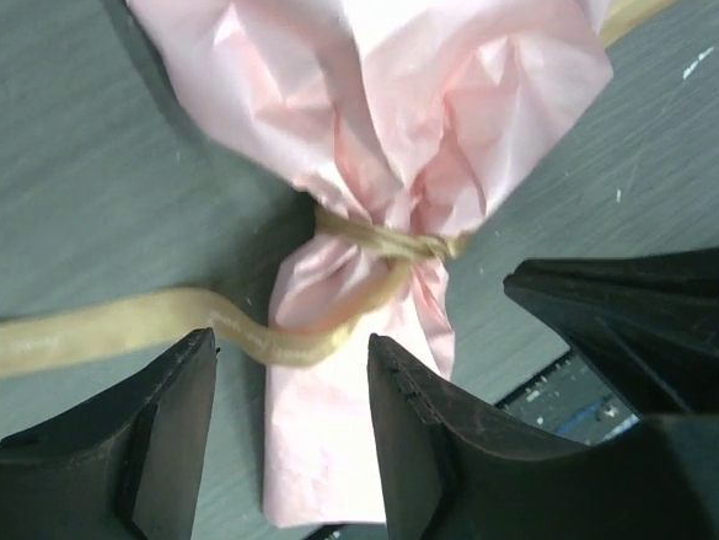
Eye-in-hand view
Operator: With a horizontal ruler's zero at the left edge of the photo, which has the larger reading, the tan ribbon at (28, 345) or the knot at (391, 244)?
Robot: The knot
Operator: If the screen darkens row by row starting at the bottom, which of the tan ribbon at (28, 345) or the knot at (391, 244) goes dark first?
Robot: The tan ribbon
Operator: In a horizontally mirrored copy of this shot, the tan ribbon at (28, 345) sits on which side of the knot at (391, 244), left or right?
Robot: Right
